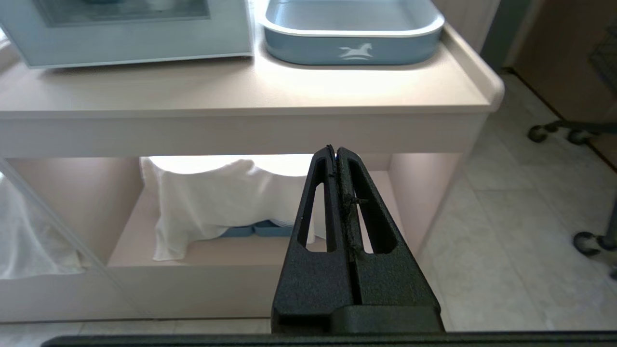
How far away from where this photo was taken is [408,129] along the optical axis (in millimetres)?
507

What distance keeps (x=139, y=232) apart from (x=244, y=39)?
0.648 meters

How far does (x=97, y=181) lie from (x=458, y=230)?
1.341m

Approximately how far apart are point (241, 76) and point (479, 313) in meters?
1.164

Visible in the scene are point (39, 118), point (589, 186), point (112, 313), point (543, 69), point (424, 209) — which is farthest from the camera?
point (543, 69)

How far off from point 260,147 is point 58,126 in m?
0.312

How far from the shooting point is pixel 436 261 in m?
1.267

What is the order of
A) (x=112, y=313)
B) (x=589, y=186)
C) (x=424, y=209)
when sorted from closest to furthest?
1. (x=424, y=209)
2. (x=112, y=313)
3. (x=589, y=186)

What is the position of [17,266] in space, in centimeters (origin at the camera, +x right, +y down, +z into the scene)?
(-75.8, 23.7, 80.9)

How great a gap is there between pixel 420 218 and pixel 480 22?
742 millimetres

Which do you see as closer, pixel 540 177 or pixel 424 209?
pixel 424 209

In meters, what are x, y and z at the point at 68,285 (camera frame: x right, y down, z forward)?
(-0.683, 0.311, 0.879)

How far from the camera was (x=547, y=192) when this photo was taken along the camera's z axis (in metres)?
1.529

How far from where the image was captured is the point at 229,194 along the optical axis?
765 mm

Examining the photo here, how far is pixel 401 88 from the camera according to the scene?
1.648ft

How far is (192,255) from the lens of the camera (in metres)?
0.841

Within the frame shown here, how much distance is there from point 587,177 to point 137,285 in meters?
2.067

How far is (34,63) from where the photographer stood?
1.696 feet

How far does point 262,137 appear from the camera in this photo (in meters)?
0.507

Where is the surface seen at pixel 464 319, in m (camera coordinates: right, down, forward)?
(0.554, 0.520, 1.117)

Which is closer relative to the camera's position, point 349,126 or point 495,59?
point 349,126

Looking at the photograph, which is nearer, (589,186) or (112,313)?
(112,313)
